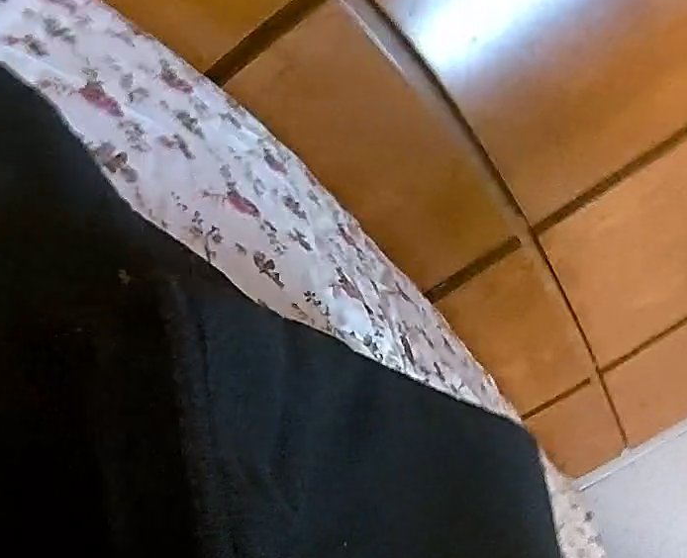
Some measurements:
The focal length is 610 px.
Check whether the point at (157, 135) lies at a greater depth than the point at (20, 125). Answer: yes
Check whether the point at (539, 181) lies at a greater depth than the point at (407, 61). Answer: yes
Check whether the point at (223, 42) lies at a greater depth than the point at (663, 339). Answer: no
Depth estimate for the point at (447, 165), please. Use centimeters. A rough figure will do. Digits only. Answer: 65
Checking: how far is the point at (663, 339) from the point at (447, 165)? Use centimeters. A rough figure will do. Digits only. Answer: 58
